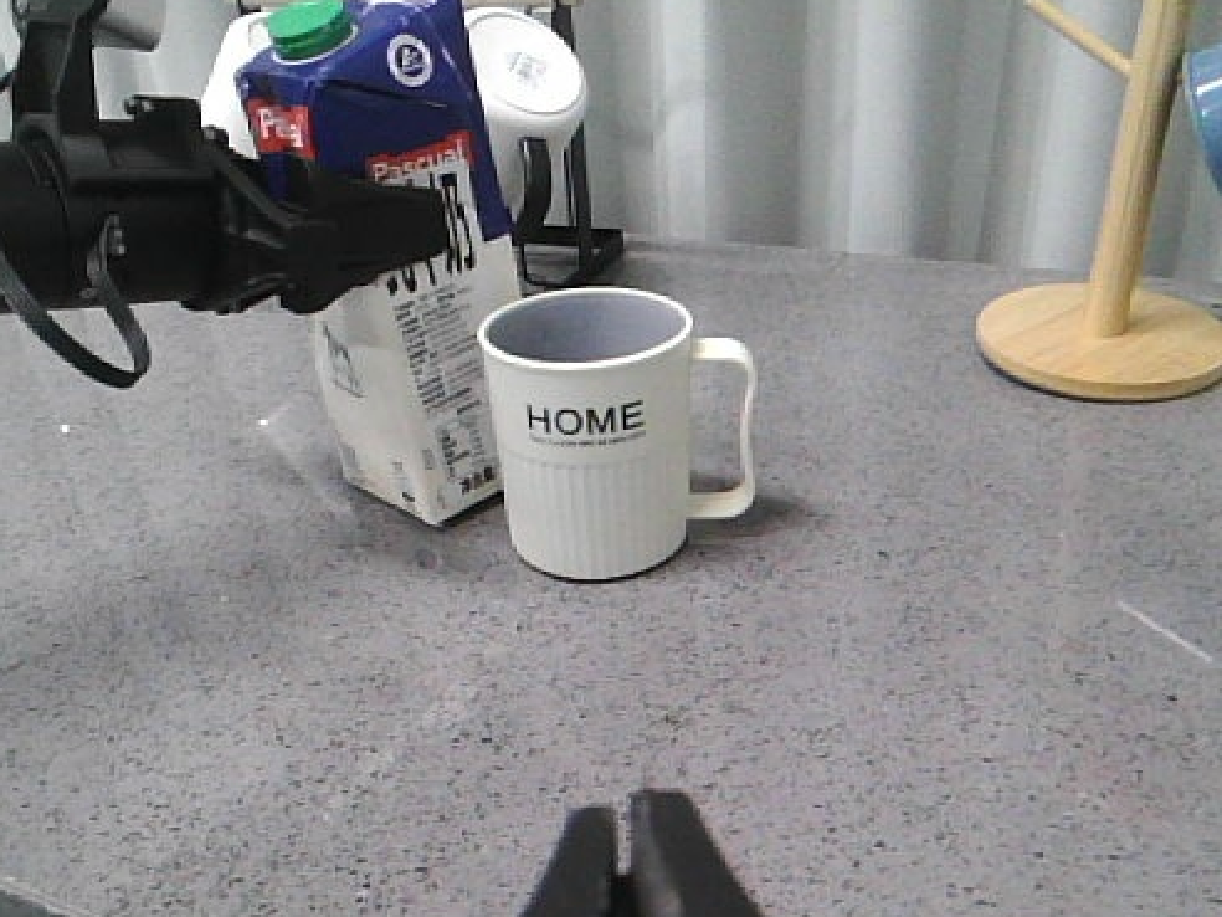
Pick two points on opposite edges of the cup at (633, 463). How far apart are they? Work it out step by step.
Actual size ≈ 11.1 cm
Edges: (607, 288), (650, 568)
Size in the image = sqrt((650 - 607)^2 + (568 - 288)^2) = 283 px
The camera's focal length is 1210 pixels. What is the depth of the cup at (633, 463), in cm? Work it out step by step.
Depth = focal length * actual size / size in the image = 1210 * 11.1 / 283 = 47.5 cm
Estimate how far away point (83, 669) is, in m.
0.456
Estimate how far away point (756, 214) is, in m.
0.805
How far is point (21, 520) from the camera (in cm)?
56.8
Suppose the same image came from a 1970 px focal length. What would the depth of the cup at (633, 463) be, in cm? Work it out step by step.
Depth = focal length * actual size / size in the image = 1970 * 11.1 / 283 = 77.3 cm
